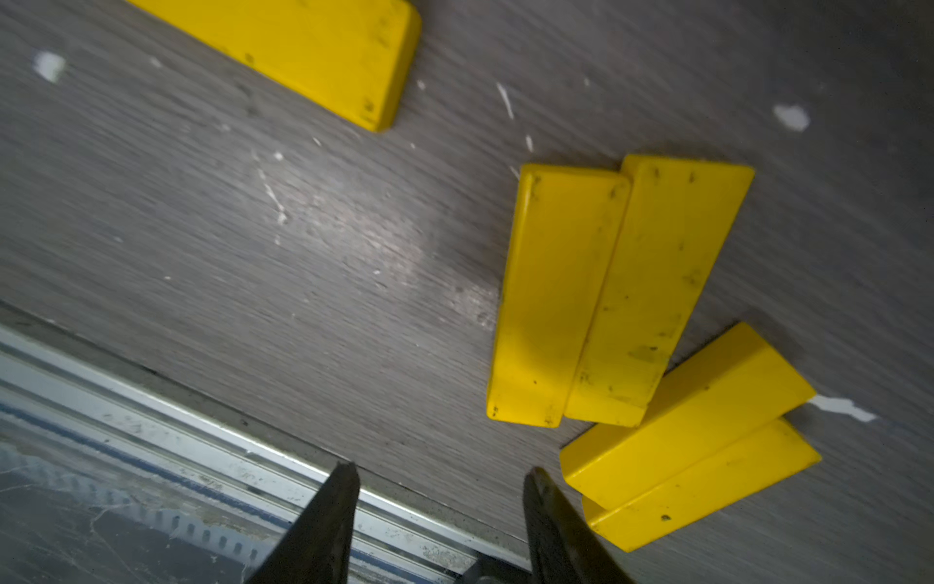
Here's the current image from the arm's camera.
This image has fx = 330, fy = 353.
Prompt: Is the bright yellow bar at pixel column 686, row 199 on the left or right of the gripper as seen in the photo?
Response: right

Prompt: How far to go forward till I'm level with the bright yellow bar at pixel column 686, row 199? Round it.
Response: 3 centimeters

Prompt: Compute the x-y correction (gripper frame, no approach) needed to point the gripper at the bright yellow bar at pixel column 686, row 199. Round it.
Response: right 7 centimeters and up 7 centimeters

